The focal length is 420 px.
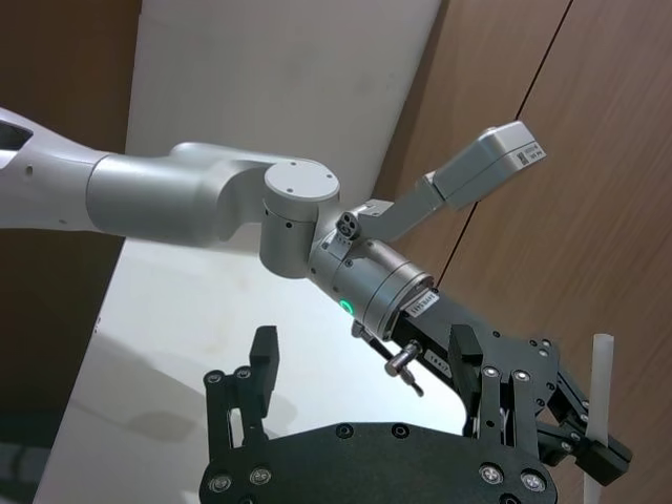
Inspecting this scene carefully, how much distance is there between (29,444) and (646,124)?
1409mm

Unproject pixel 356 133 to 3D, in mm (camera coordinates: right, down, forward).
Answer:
(42, -246, 870)

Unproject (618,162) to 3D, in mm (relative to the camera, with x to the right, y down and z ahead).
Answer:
(302, -95, 438)

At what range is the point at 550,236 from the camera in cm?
50.9

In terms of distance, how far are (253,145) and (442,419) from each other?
60.4 cm

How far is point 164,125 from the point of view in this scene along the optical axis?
30.39 inches

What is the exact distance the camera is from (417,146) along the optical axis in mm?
808

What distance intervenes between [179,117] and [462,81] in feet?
1.685

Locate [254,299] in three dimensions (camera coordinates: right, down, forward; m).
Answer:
(-0.130, 0.077, 0.656)

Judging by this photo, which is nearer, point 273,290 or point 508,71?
point 508,71

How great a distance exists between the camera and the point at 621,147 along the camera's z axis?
438 millimetres

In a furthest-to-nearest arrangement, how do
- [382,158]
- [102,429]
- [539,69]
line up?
[382,158]
[539,69]
[102,429]

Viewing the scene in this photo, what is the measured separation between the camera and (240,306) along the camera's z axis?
63.1cm

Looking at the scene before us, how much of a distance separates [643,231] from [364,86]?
57.1 cm

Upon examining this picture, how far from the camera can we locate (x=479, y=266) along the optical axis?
622mm

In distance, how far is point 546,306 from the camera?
1.650 ft

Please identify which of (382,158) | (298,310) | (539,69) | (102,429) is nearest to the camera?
(102,429)

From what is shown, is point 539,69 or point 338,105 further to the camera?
point 338,105

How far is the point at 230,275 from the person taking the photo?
69.4 cm

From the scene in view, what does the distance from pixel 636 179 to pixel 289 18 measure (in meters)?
0.600

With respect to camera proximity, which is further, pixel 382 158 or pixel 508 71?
pixel 382 158

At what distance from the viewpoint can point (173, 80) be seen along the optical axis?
2.410ft

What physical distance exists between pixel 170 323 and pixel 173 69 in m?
0.460
